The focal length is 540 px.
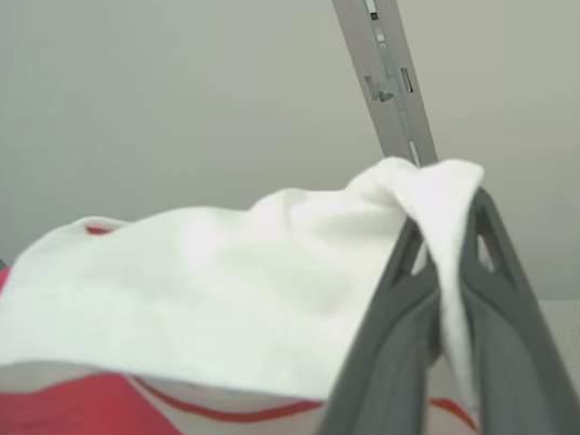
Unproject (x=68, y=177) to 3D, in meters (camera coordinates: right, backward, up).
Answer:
(-0.337, -0.947, 0.067)

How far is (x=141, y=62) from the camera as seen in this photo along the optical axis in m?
0.721

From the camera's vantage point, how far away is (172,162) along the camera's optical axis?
81.9cm

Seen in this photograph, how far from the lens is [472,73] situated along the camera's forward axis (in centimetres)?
53.4

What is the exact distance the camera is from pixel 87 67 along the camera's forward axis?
765mm

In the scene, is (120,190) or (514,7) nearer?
(514,7)

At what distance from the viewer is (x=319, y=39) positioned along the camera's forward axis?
0.585 metres

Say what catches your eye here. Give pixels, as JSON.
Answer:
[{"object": "white sleeve", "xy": [203, 293]}]

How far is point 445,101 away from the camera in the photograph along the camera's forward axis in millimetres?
570

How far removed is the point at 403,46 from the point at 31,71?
1.764 feet

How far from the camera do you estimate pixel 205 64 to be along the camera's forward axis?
67.8 centimetres

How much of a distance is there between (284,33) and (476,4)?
0.218 meters

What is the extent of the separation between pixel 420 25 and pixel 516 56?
10.5cm

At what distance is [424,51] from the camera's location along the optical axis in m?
0.544

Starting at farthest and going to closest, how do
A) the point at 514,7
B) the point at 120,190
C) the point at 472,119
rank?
the point at 120,190
the point at 472,119
the point at 514,7

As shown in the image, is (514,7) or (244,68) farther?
(244,68)

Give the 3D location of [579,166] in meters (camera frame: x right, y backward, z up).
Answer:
(0.317, -0.541, 0.053)

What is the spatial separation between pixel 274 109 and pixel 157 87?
0.535 ft
